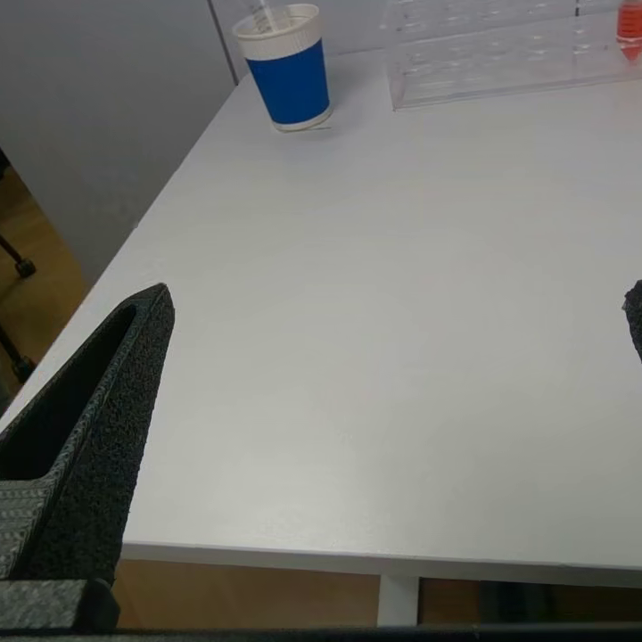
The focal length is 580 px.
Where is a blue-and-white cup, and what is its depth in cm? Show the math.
Position in the image: (281, 50)
Edges: (253, 76), (322, 60)
Span in pixels = sqrt((322 - 253)^2 + (76 - 60)^2) = 71 px
Real span: about 6.4 cm
Distance = focal length * real span / span in pixels = 580 * 6.4 / 71 = 52.3 cm
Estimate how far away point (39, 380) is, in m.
0.347
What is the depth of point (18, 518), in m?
0.068
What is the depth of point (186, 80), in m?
0.770
